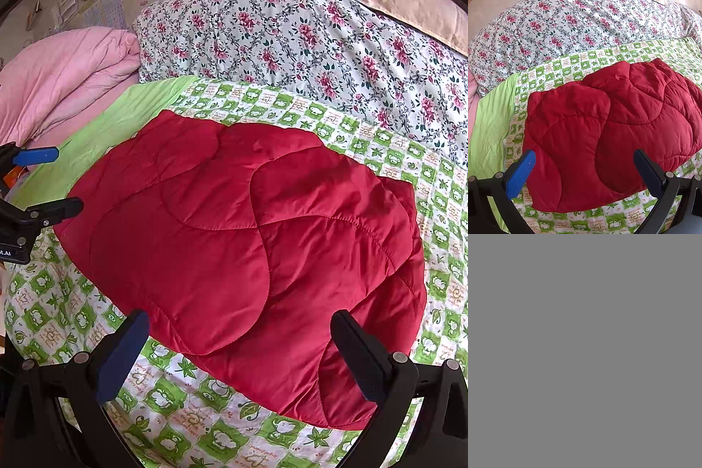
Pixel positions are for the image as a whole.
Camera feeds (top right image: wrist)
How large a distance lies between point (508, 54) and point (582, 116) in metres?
0.470

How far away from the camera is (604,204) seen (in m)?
0.159

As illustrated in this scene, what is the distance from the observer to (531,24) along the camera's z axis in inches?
12.59

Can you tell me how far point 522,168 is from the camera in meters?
0.078

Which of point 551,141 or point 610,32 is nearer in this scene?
point 551,141

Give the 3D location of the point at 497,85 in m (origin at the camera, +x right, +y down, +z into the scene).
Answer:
(-0.473, -0.170, 0.484)

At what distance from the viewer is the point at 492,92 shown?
0.463 metres

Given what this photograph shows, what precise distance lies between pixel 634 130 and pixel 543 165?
0.171 metres

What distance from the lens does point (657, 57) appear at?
427 millimetres

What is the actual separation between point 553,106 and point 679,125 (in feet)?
0.895

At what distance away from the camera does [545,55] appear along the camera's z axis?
17.96 inches

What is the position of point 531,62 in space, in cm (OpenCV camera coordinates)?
(-25.4, -25.5, 46.6)

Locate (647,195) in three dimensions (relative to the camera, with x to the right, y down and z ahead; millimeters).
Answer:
(135, 169, 182)

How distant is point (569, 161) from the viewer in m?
0.185

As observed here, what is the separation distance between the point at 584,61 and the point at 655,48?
1.226ft

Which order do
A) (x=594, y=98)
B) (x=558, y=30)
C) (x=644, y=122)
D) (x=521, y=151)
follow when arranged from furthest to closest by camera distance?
1. (x=558, y=30)
2. (x=521, y=151)
3. (x=594, y=98)
4. (x=644, y=122)

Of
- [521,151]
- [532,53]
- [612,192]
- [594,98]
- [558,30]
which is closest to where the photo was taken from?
[612,192]

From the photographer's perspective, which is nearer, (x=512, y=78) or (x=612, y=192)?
(x=612, y=192)

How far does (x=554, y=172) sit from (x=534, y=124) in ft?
0.394

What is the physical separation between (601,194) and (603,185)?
17 mm

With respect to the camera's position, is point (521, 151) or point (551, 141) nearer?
point (551, 141)

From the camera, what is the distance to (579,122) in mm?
218

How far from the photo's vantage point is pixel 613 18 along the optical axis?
37.0 centimetres
